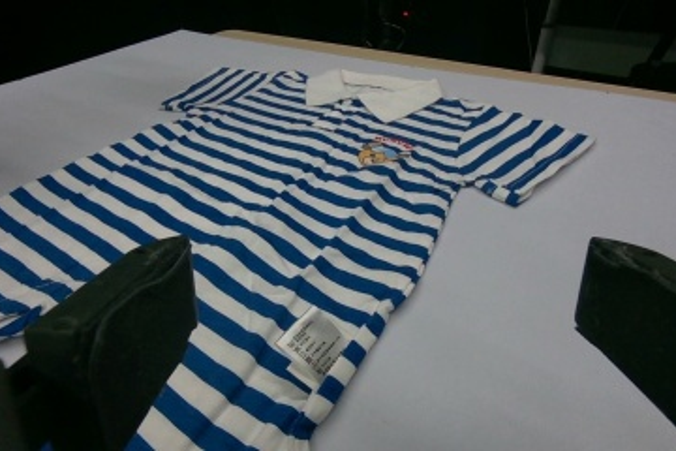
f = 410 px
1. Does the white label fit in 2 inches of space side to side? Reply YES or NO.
YES
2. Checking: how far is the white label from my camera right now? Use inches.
6.7
